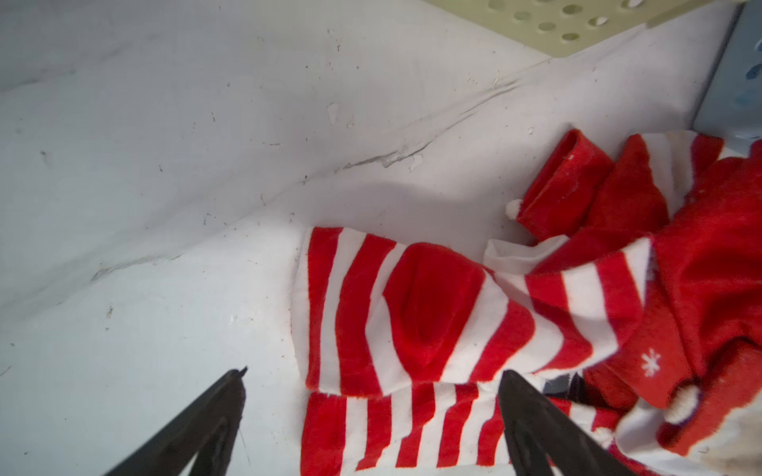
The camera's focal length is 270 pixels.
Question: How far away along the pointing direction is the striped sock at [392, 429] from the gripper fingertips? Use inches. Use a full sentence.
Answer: The remaining forward travel before the fingers are even with the striped sock at [392, 429] is 1.6 inches.

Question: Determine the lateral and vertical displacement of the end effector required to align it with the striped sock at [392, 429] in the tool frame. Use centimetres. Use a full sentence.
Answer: The sideways and vertical offset from the gripper's axis to the striped sock at [392, 429] is 1.1 centimetres to the right and 9.7 centimetres down.

